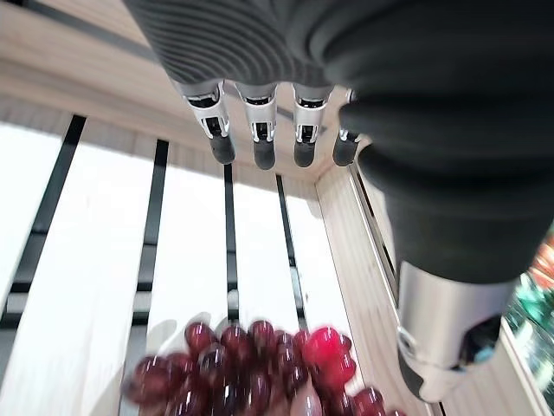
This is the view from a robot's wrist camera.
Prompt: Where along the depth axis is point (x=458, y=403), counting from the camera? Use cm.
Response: 20.2

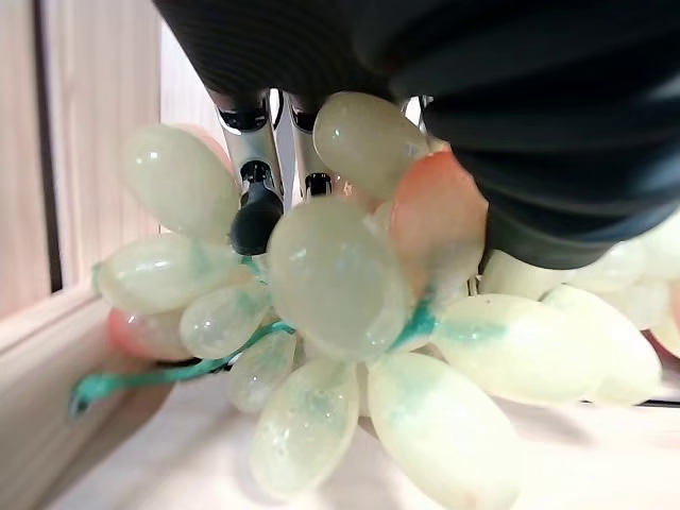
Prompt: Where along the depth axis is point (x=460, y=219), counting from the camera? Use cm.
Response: 7.3

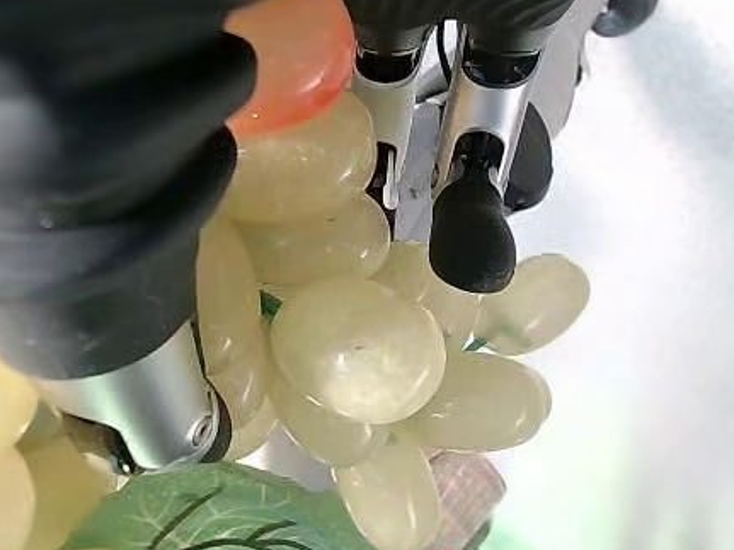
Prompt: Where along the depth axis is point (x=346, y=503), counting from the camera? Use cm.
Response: 12.5

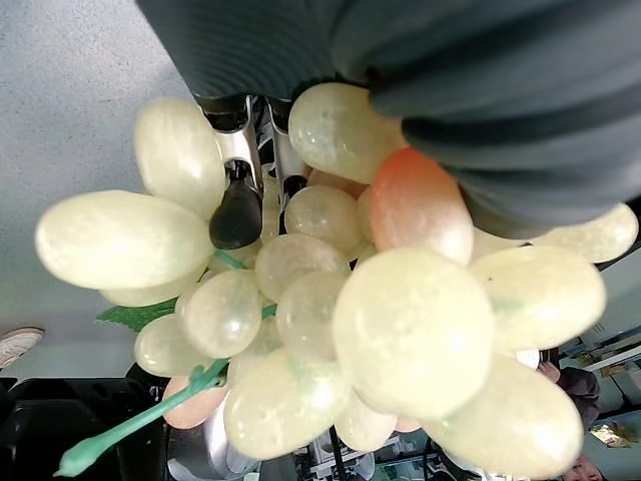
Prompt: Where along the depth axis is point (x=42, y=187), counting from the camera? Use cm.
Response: 78.3

